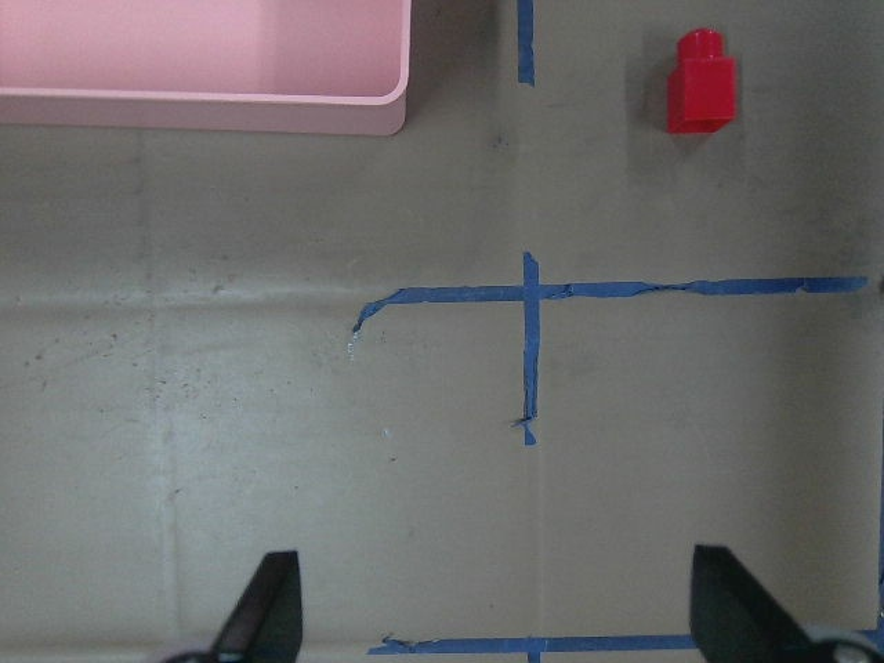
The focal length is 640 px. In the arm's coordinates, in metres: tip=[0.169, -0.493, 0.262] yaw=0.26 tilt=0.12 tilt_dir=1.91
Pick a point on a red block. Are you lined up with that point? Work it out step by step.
Red block: pixel (705, 76)
Going straight down, the gripper lands at: (468, 420)
Offset right in the image: about 0.143 m
Offset up in the image: about 0.207 m
Image right, in the arm's axes = (cos(yaw), sin(yaw)) = (cos(0.26), sin(0.26)) = (0.966, 0.257)
Image up, in the arm's axes = (-sin(yaw), cos(yaw)) = (-0.257, 0.966)
Move = offset right * image right + offset up * image up = 0.143 * (0.966, 0.257) + 0.207 * (-0.257, 0.966) = (0.085, 0.237) m
New position = tip + move = (0.169, -0.493) + (0.085, 0.237) = (0.254, -0.256) m
Distance to move = sqrt(0.085^2 + 0.237^2) = 0.252 m
Lined up (within 0.02 m)? 0.252 >= 0.02, so no
